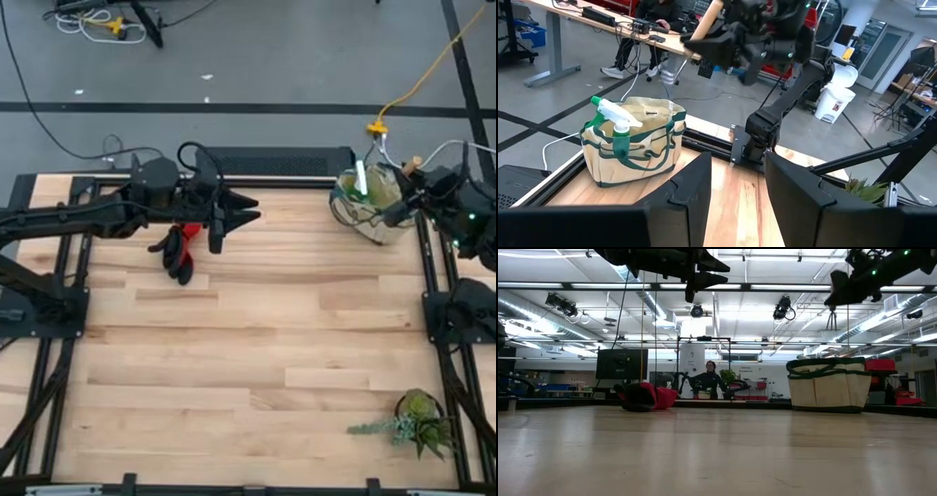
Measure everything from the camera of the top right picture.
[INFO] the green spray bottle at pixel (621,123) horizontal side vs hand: left
